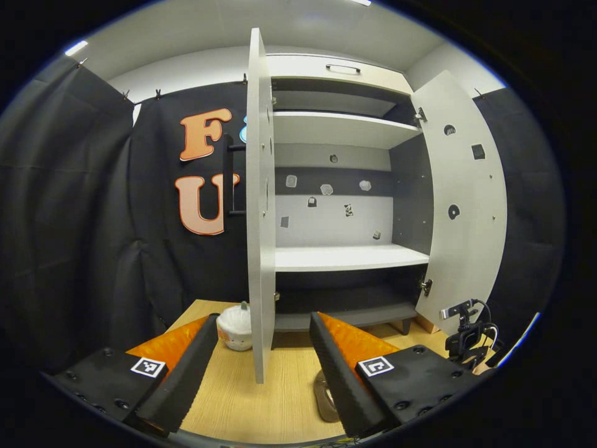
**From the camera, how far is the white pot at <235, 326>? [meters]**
0.504 meters

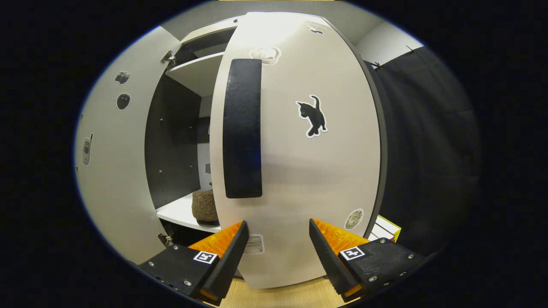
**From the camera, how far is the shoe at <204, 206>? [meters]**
0.224 meters

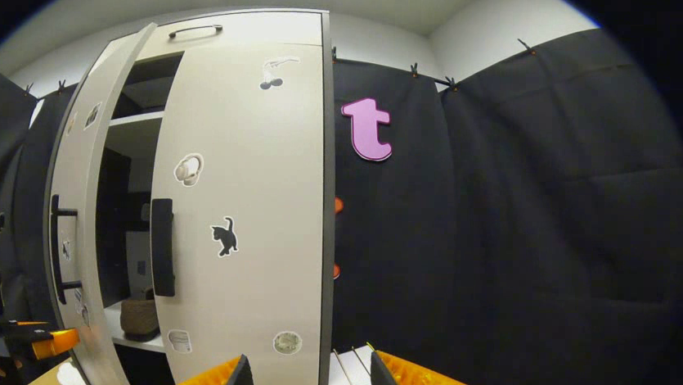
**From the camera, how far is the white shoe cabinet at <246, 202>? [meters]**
0.326 meters

